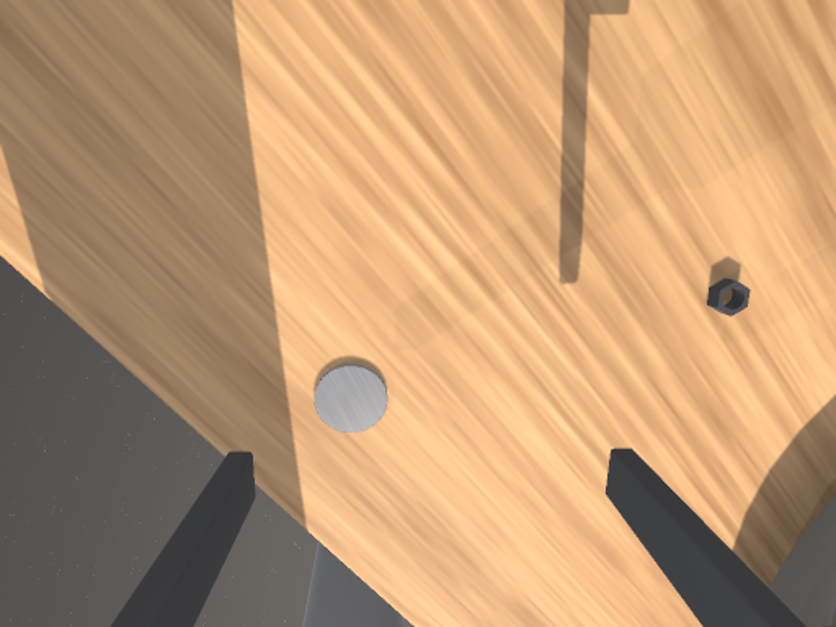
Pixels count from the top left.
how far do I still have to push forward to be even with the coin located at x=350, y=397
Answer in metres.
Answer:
Roughly 0.031 m ahead of the tips.
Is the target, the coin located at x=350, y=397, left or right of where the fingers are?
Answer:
Going by the photo, left.
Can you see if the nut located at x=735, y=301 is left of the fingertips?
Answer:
no
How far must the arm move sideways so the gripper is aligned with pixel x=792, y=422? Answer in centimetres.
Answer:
Just about 12.6 cm right.
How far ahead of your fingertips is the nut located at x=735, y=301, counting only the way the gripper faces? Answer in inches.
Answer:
1.3 in more.
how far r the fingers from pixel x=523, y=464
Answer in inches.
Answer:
Pixel x=523, y=464 is 2.1 in away.
